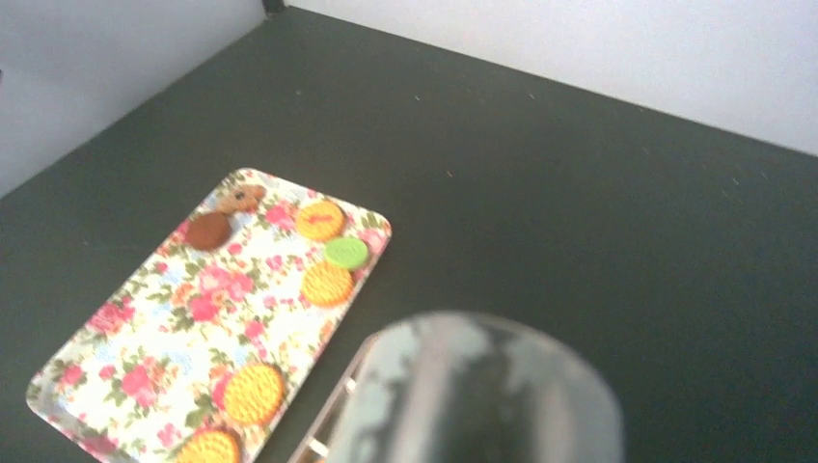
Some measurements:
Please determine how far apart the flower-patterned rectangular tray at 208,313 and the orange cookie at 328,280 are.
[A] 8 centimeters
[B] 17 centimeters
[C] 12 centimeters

C

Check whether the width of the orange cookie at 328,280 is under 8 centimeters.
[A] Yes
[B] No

A

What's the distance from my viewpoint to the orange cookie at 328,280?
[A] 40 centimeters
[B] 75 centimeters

A

